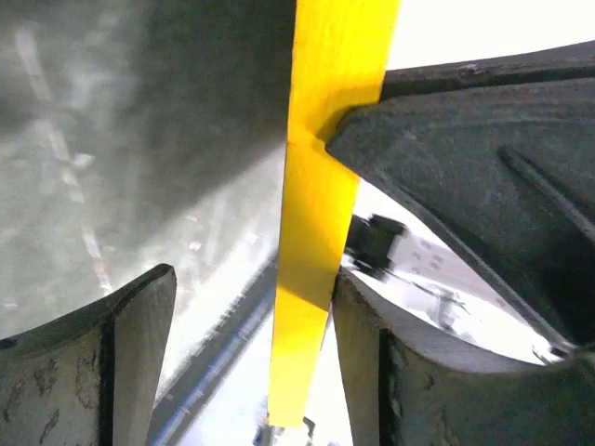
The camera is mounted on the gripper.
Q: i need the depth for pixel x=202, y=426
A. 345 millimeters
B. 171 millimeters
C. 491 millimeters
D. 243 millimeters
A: C
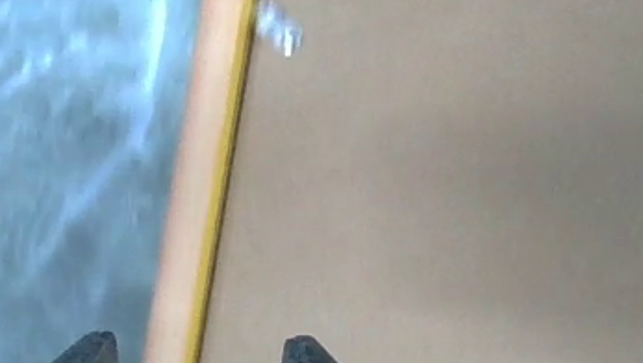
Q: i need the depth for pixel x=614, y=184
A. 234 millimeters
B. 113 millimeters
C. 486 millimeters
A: A
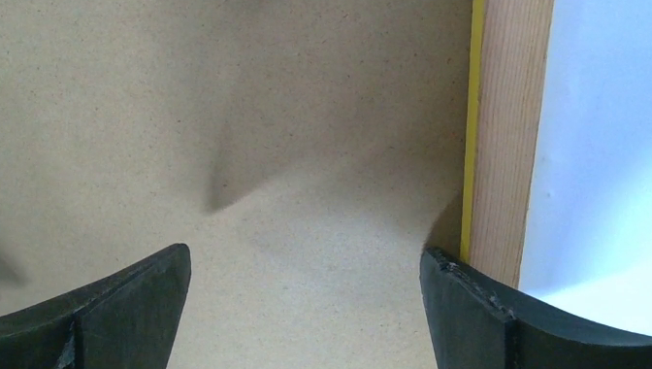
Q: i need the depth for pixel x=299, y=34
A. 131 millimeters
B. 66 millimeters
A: A
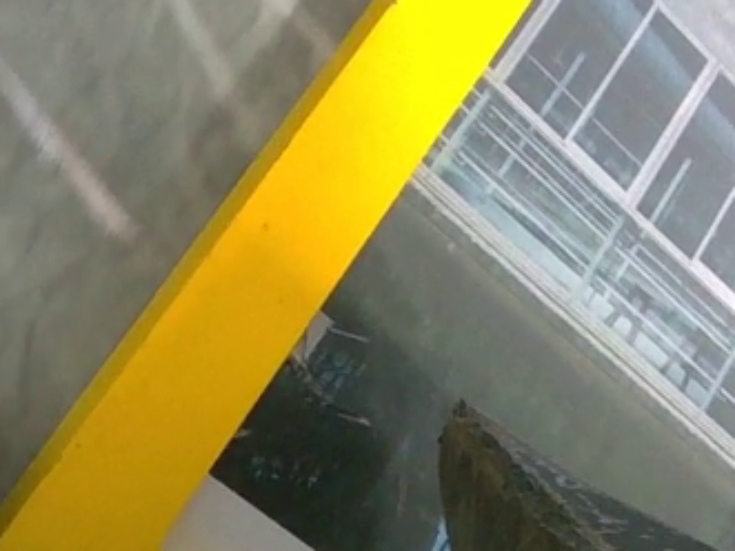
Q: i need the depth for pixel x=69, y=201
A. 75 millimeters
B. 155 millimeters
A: B
